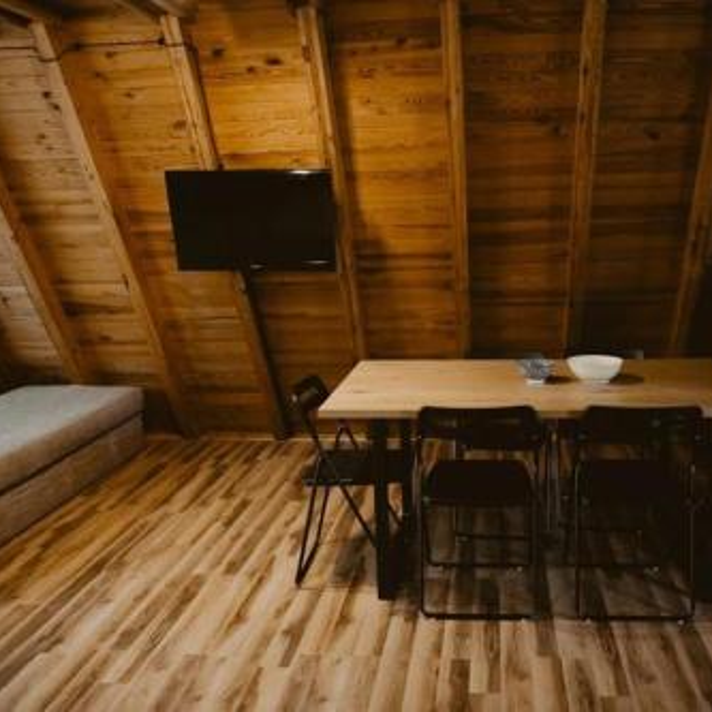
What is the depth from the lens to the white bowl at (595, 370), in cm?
286.5
